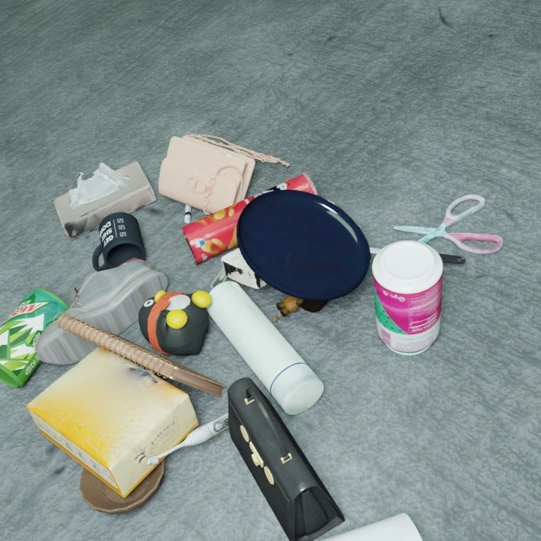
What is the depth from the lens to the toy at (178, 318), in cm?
104.7
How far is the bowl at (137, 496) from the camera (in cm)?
92.3
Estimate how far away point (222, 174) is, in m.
1.212
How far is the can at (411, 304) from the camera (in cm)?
93.8
